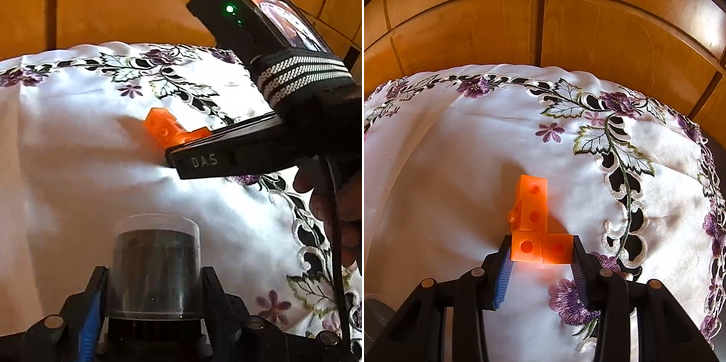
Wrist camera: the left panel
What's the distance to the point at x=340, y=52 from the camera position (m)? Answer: 0.849
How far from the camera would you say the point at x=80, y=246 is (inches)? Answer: 5.8
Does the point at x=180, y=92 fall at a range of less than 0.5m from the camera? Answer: yep
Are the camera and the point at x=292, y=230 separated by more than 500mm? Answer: nope
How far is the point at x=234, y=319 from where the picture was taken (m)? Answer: 0.073
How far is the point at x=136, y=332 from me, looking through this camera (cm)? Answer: 7.7
